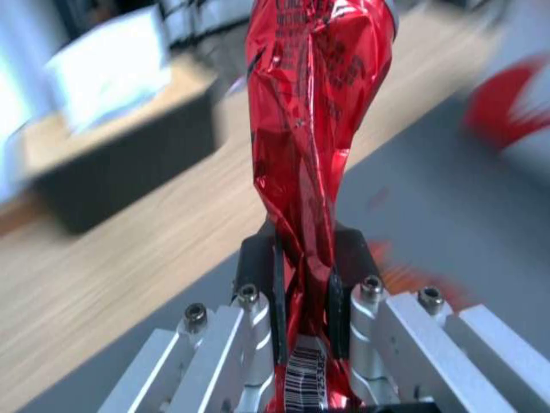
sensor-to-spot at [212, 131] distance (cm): 36.9
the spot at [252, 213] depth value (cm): 32.0
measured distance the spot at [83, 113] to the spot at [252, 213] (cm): 20.8
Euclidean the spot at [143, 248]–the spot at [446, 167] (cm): 35.5
